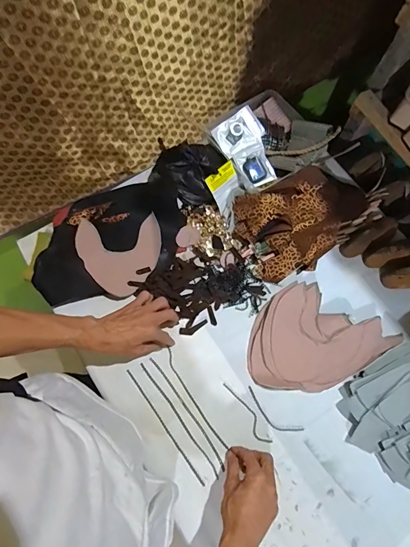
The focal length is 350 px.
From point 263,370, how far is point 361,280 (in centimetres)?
27.9

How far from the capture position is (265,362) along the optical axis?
25.77 inches

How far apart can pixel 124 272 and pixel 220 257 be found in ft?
0.630

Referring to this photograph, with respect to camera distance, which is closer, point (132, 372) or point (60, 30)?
point (60, 30)

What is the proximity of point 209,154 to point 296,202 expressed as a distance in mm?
206

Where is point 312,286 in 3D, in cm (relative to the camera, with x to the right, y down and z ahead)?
(21.3, 2.5, 68.8)

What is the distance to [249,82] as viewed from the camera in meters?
0.831

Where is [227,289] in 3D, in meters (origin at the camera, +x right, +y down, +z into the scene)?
(0.046, 0.033, 0.696)

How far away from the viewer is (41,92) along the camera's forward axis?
0.592m

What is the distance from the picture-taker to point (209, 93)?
795 millimetres

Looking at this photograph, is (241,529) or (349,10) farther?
(349,10)

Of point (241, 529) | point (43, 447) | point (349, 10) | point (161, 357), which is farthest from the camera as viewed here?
point (349, 10)

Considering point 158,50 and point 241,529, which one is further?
point 158,50

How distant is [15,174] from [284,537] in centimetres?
83.4

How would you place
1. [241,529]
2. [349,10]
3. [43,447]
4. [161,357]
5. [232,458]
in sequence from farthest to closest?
[349,10] → [161,357] → [232,458] → [241,529] → [43,447]

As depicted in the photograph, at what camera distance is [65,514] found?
0.939ft

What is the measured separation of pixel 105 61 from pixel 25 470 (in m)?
0.616

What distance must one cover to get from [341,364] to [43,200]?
73.8cm

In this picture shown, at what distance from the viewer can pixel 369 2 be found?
2.569ft

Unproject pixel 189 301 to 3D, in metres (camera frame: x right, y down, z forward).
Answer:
(-0.031, 0.056, 0.686)

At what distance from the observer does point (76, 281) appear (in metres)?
0.668

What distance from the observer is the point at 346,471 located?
23.61 inches

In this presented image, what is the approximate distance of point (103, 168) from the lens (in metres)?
0.821
